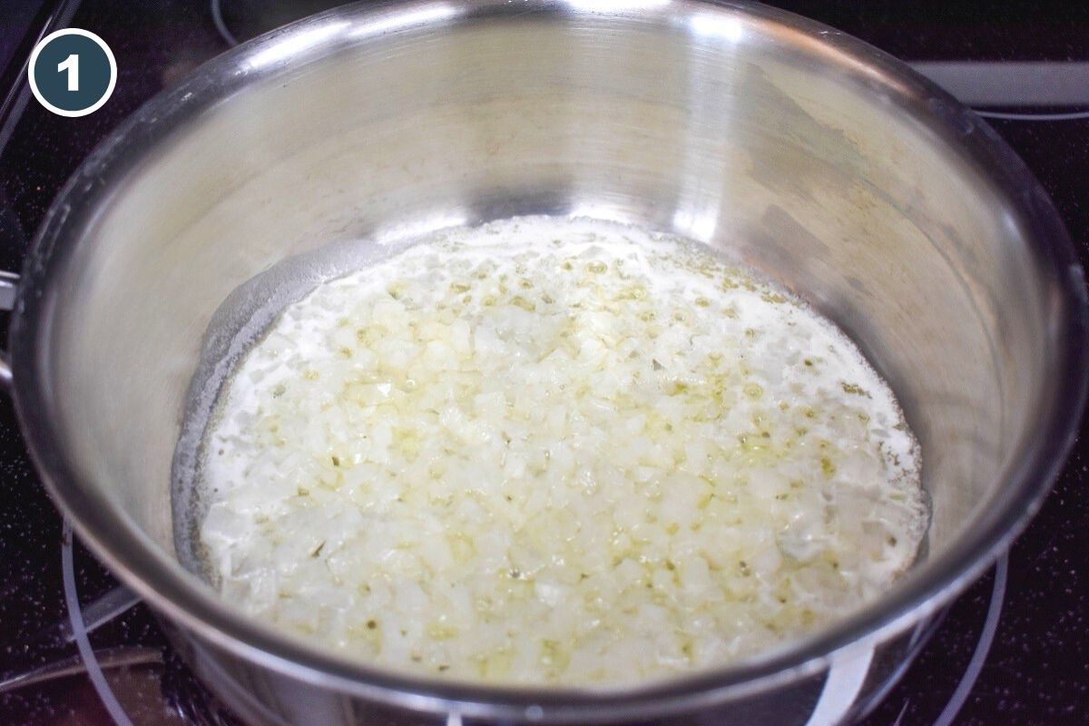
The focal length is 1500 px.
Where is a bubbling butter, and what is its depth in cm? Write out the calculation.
Location: (557, 463)
Opposite edges: (203, 463), (917, 463)
Span in the image = 917 − 203 = 714 px
Real span ≈ 17.5 cm
Depth = focal length × real span / span in the image = 1500 × 17.5 / 714 = 36.8 cm
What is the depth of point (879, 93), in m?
0.37
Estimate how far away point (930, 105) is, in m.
0.36
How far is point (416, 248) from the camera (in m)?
0.43
